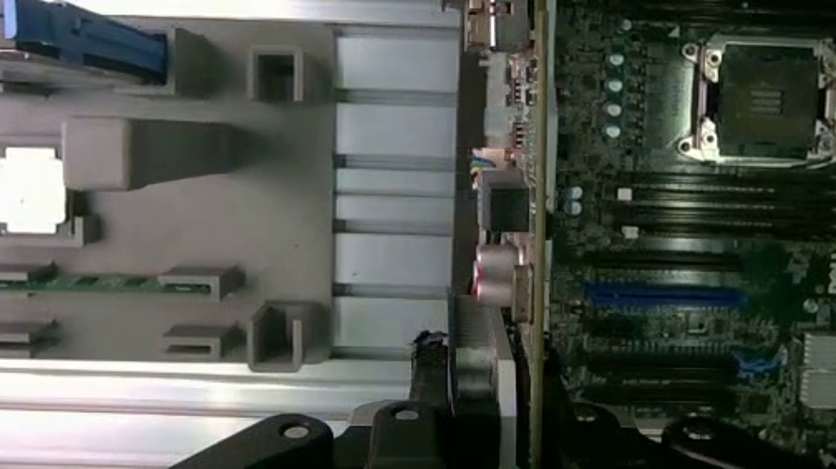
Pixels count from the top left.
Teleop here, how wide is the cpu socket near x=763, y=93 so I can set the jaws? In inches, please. ~3.3 inches
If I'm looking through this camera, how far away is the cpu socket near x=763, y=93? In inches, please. ~15.0 inches
